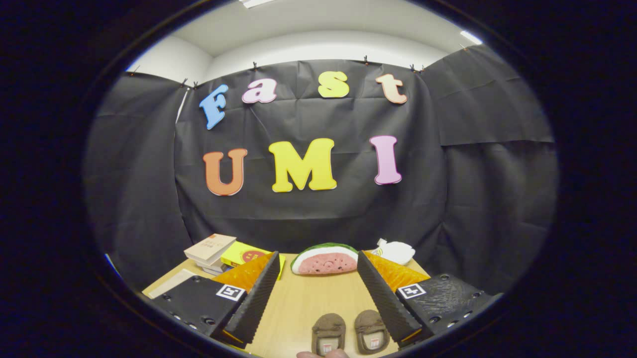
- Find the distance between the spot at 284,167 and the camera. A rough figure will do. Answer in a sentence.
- It's 85 centimeters away.
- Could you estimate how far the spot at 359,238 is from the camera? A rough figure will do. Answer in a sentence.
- The depth is 85 centimeters.
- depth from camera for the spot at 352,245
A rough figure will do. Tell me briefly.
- About 85 centimeters from the camera.
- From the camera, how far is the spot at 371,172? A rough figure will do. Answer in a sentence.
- That's 84 centimeters.
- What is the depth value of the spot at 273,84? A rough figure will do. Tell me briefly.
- 82 centimeters from the camera.
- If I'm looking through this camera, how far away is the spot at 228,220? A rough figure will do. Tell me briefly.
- 84 centimeters from the camera.
